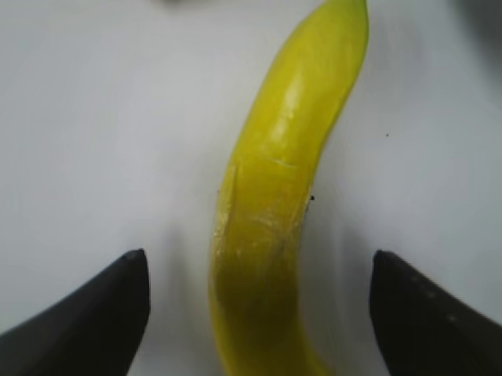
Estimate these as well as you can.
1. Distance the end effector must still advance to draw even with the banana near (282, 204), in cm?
2.7
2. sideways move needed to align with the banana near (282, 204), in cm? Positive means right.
0.9
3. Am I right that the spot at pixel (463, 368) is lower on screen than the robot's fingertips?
yes
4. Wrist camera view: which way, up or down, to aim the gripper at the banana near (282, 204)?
up
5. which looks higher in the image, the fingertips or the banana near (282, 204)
the banana near (282, 204)
